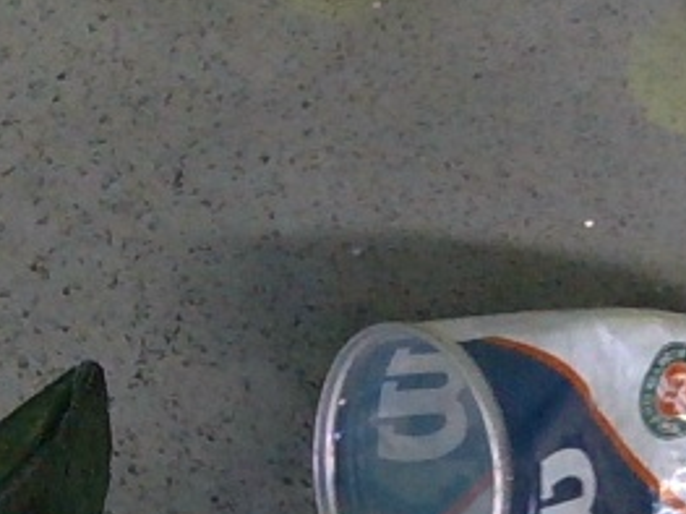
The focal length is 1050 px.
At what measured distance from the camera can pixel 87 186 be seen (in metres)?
0.284

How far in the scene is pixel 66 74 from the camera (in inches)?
11.38

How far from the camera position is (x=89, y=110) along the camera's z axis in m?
0.290

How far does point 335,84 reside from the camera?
1.123ft

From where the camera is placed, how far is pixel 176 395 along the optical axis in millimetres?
284

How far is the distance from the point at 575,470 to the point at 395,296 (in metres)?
0.089

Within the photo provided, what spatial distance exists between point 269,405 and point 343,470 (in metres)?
0.028

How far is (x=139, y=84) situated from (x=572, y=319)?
0.142 meters

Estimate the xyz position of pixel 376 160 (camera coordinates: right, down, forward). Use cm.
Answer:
(1.2, -3.2, 34.5)

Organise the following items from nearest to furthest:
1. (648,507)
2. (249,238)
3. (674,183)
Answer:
1. (648,507)
2. (249,238)
3. (674,183)

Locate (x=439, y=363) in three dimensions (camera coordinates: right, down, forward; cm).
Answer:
(2.7, 2.9, 28.9)

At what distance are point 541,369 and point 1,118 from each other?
15.6 cm

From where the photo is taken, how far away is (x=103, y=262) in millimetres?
281

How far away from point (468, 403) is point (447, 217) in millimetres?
98

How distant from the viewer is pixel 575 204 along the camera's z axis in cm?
39.8

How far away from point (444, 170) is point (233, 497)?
0.137 metres

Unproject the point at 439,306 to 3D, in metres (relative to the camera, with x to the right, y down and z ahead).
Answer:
(0.032, 0.016, 0.345)

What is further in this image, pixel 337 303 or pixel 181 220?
pixel 337 303

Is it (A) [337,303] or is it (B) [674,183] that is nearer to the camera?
(A) [337,303]

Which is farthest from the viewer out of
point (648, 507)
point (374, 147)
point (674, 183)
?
point (674, 183)

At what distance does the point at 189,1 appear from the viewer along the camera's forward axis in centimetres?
31.8

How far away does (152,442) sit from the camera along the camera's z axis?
0.910 ft

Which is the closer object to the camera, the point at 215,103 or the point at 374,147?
the point at 215,103
